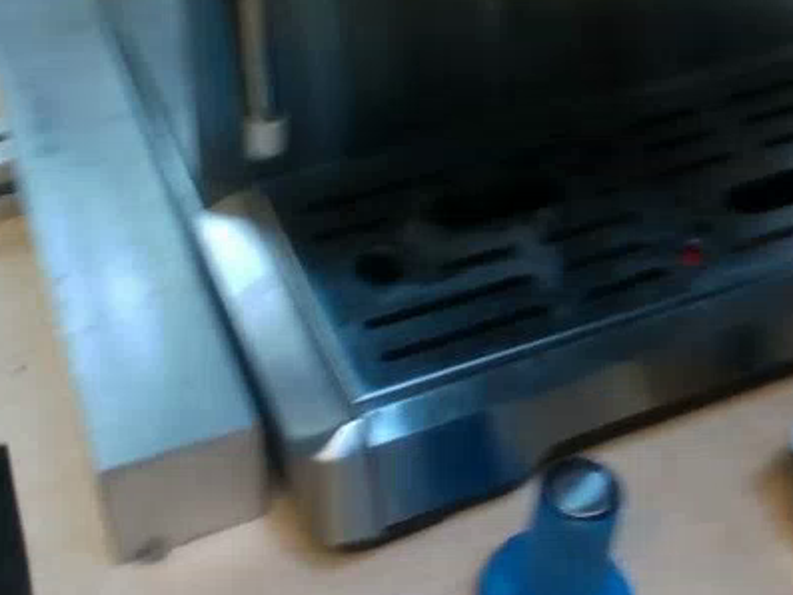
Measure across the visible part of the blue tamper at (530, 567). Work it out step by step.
True size ≈ 4.6 cm
Endpoints: (482, 567), (618, 567)
Size in pixels = 618 − 482 = 136 px
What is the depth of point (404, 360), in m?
0.402
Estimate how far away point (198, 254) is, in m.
0.447
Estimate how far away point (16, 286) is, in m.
0.496
